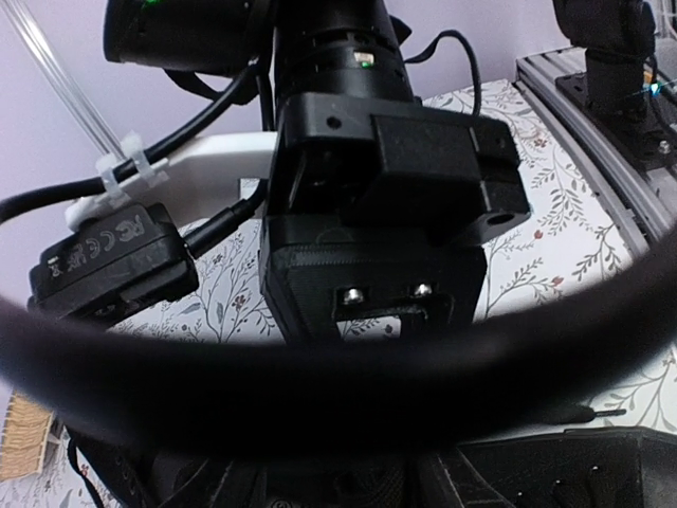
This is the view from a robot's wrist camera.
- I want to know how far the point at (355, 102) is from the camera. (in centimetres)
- About 7.7 cm.
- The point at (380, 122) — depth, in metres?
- About 0.076 m.
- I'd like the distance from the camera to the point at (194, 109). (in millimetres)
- About 564 mm.
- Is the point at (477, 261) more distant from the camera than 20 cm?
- No.
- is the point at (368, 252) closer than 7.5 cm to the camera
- No.
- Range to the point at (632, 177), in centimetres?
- About 22.4 cm.
